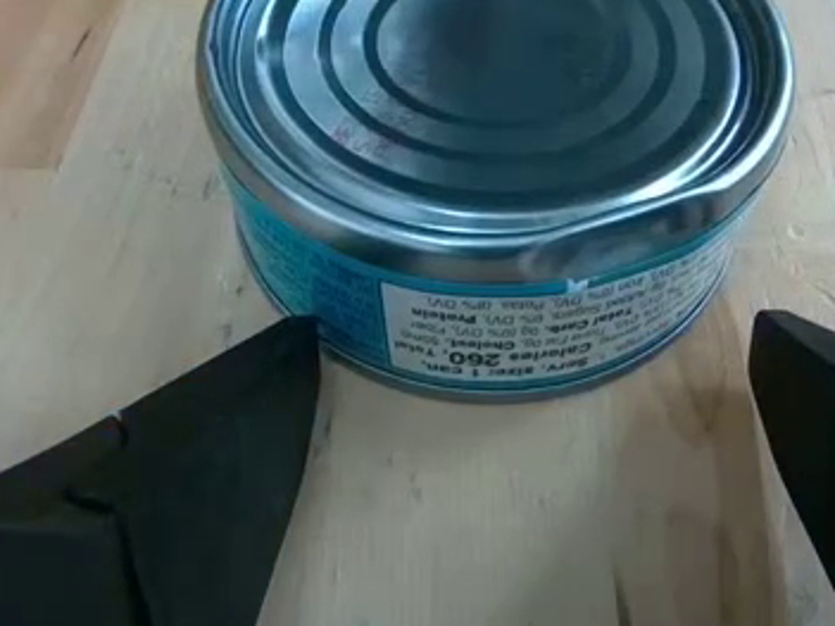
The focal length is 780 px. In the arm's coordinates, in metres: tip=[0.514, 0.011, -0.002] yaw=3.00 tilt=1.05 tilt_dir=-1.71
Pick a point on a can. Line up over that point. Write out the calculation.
Can: at (496, 89)
Going straight down, the gripper lands at: (552, 356)
Error right in the image: about -0.008 m
Error up in the image: about 0.023 m
Image right, in the arm's axes = (cos(yaw), sin(yaw)) = (cos(3.00), sin(3.00)) = (-0.990, 0.141)
Image up, in the arm's axes = (-sin(yaw), cos(yaw)) = (-0.141, -0.990)
Move = error right * image right + error up * image up = -0.008 * (-0.990, 0.141) + 0.023 * (-0.141, -0.990) = (0.005, -0.024) m
Target = tip + move = (0.514, 0.011) + (0.005, -0.024) = (0.519, -0.013) m
Length of the move = sqrt(0.005^2 + (-0.024)^2) = 0.025 m
Lined up already (within 0.02 m)? 0.025 >= 0.02, so no
